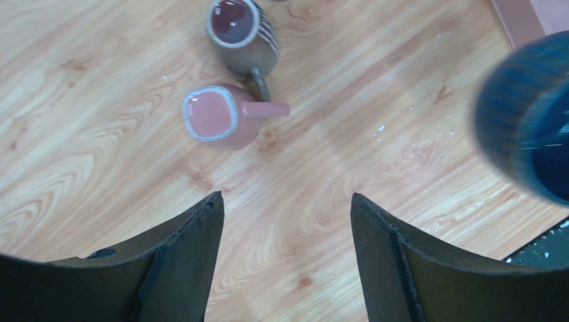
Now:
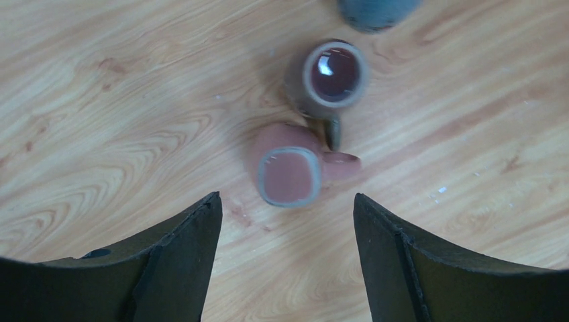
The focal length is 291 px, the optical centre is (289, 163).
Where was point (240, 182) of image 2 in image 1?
[196, 148]
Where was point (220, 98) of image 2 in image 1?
[166, 78]
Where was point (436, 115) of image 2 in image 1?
[359, 60]
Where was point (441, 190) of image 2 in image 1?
[380, 129]
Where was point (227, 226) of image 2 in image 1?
[191, 192]
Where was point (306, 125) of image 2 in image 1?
[243, 87]
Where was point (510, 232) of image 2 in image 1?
[458, 159]
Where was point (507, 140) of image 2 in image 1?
[431, 72]
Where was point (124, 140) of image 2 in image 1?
[92, 128]
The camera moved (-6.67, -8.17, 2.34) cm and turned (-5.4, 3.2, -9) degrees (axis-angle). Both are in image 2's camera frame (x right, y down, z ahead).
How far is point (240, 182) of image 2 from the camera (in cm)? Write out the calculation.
Match in image 1: (196, 148)
Lens distortion: small
With the camera's turn undone = (196, 148) rotated by (5.4, -3.2, 9) degrees = (182, 104)
Disparity in y = 104 - 182 = -78 px
Pixels from centre = 104 - 163 = -59 px
Depth = (focal length * move down - pixels from centre * move ahead) / disparity = (291 * (-8.17) - (-59) * 2.34) / (-78) = (-2377.47 - (-138.06)) / (-78) = -2239.41 / (-78) = 28.7 cm
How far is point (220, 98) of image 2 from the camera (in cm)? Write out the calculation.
Match in image 1: (166, 78)
Lens distortion: small
With the camera's turn undone = (166, 78) rotated by (5.4, -3.2, 9) degrees = (160, 24)
Disparity in y = 24 - 98 = -74 px
Pixels from centre = 24 - 163 = -139 px
Depth = (focal length * move down - pixels from centre * move ahead) / disparity = (291 * (-8.17) - (-139) * 2.34) / (-74) = (-2377.47 - (-325.26)) / (-74) = -2052.21 / (-74) = 27.7 cm
